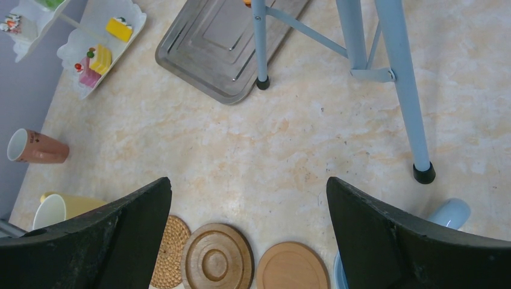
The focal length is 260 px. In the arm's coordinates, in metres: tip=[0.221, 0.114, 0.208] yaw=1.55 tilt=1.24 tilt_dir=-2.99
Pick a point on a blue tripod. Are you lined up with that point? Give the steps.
Blue tripod: at (398, 73)
Where the gripper would land if it went straight down: (323, 211)
Offset right in the image ≈ 0.090 m
Offset up in the image ≈ 0.077 m
Image right, in the arm's axes = (cos(yaw), sin(yaw)) = (cos(1.55), sin(1.55)) = (0.021, 1.000)
Image up, in the arm's axes = (-sin(yaw), cos(yaw)) = (-1.000, 0.021)
Move = offset right * image right + offset up * image up = 0.090 * (0.021, 1.000) + 0.077 * (-1.000, 0.021) = (-0.075, 0.092) m
Target = tip + move = (0.221, 0.114) + (-0.075, 0.092) = (0.146, 0.206) m
Length of the move = sqrt((-0.075)^2 + 0.092^2) = 0.119 m
Lined up (within 0.02 m)? 0.119 >= 0.02, so no
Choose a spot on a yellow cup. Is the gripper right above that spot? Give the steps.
Yellow cup: at (61, 207)
Where the gripper would land if it went straight down: (323, 211)
Offset right in the image ≈ -0.382 m
Offset up in the image ≈ 0.011 m
Image right, in the arm's axes = (cos(yaw), sin(yaw)) = (cos(1.55), sin(1.55)) = (0.021, 1.000)
Image up, in the arm's axes = (-sin(yaw), cos(yaw)) = (-1.000, 0.021)
Move = offset right * image right + offset up * image up = -0.382 * (0.021, 1.000) + 0.011 * (-1.000, 0.021) = (-0.019, -0.382) m
Target = tip + move = (0.221, 0.114) + (-0.019, -0.382) = (0.202, -0.268) m
Length of the move = sqrt((-0.019)^2 + (-0.382)^2) = 0.382 m
Lined up (within 0.02 m)? 0.382 >= 0.02, so no
